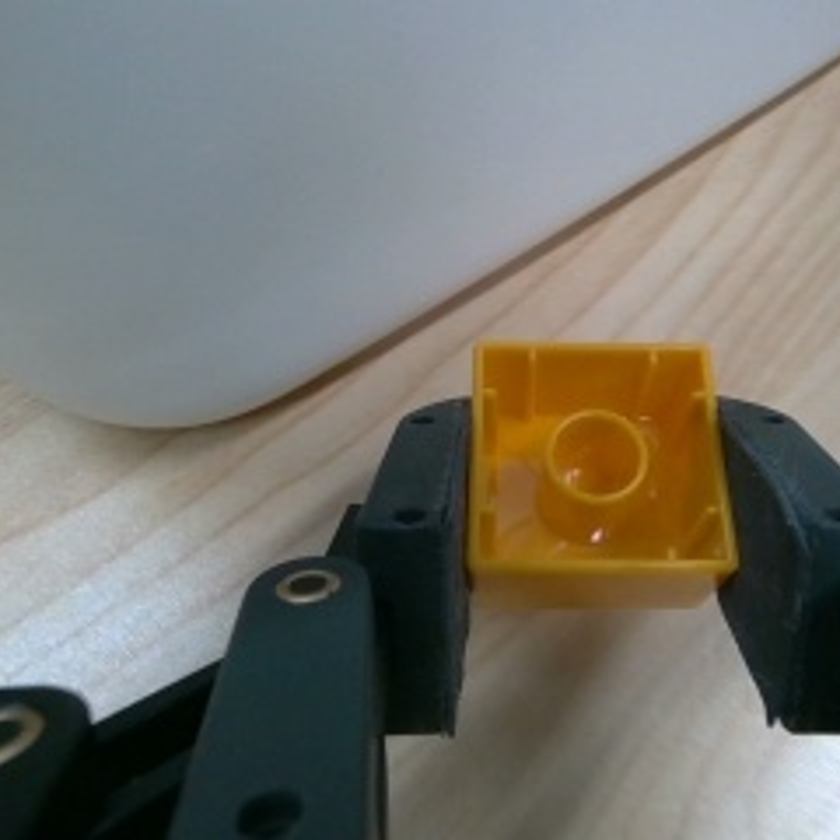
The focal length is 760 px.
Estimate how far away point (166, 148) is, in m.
0.076
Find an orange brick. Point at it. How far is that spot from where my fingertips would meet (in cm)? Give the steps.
Where the fingertips would meet: pixel (580, 471), depth ≈ 11.4 cm
Orange brick: pixel (593, 526), depth ≈ 9.6 cm
Forward = object depth - fingertip depth = 9.6 - 11.4 = -1.8 cm
Right of the fingertips ≈ 0.0 cm
Down from the fingertips ≈ 0.6 cm
Straight-line distance = √(forward² + right² + down²) = √((-1.8)² + 0.0² + 0.6²) = 1.9 cm
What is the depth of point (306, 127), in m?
0.086
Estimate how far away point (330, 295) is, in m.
0.112
